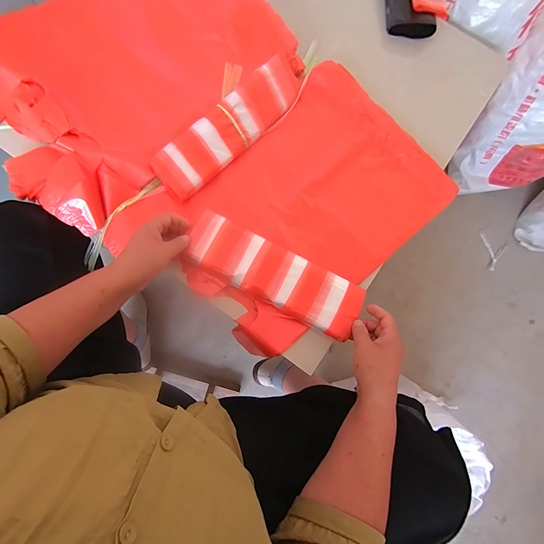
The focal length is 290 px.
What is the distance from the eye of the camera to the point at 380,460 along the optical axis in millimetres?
361

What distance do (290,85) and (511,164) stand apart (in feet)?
2.527

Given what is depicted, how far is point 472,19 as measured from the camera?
2.236 feet

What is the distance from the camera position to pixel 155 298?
87.0 cm

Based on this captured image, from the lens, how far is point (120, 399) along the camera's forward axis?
0.291 meters

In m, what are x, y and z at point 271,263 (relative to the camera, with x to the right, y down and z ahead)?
(-0.002, -0.013, 0.464)

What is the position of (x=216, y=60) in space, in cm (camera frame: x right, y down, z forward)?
(-10.2, -37.6, 52.3)

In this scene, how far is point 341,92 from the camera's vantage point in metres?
0.560

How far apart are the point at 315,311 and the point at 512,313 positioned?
87.8 cm

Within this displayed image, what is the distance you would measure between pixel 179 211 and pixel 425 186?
0.443 meters

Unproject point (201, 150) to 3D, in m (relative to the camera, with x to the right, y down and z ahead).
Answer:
(-0.120, -0.202, 0.482)

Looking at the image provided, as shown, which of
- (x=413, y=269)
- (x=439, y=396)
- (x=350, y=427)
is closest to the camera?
(x=350, y=427)

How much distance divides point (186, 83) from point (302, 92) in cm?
21.3

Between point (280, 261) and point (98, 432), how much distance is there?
324 millimetres

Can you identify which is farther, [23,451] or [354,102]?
[354,102]

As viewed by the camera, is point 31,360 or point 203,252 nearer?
point 31,360

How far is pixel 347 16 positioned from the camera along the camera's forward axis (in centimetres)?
61.5

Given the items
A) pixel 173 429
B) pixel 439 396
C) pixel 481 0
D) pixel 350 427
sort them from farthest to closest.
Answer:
pixel 439 396 → pixel 481 0 → pixel 350 427 → pixel 173 429

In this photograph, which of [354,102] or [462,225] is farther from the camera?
[462,225]

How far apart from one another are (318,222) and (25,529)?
0.500m

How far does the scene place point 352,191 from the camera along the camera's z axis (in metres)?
0.539

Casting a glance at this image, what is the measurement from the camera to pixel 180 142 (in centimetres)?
47.5
